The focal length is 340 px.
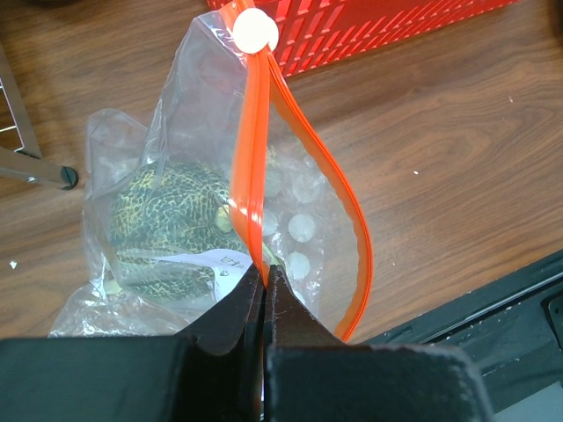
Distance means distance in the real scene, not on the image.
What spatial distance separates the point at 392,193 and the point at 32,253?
38.6 cm

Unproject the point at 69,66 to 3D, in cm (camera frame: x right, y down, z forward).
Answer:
(-22.0, -14.9, 34.2)

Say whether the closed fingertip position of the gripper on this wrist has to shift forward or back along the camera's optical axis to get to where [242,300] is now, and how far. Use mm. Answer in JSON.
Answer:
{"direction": "back", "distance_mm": 46}

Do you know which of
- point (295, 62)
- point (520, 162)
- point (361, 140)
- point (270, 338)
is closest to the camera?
point (270, 338)

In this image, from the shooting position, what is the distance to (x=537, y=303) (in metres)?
0.431

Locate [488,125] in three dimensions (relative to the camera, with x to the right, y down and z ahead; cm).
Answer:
(25.3, -11.1, 42.6)

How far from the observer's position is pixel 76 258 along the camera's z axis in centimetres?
34.1

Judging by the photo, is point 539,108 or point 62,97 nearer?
point 62,97

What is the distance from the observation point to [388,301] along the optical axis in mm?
399

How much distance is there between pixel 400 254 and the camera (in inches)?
15.83

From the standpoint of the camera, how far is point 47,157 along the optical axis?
338mm

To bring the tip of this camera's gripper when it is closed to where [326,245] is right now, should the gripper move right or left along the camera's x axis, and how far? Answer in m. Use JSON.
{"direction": "right", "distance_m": 0.052}

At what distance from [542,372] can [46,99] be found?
2.134 ft

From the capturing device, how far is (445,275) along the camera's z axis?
413mm

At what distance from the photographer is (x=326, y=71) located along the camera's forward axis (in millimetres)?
389

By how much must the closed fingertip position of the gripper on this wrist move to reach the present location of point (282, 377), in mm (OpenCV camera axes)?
(8, -8, -114)

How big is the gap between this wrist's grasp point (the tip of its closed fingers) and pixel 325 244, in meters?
0.240

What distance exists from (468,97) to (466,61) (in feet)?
0.145

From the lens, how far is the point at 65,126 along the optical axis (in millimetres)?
341

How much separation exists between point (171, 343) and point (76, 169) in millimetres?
371

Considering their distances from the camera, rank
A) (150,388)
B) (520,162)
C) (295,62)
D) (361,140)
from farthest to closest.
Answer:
(520,162), (361,140), (295,62), (150,388)

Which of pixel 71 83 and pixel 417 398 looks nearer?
pixel 417 398

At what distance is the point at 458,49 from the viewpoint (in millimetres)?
420

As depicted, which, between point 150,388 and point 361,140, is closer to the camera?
point 150,388

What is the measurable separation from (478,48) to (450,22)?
58 millimetres

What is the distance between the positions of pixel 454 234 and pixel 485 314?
0.357 ft

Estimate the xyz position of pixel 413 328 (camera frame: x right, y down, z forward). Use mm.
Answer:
(149, 136, 405)
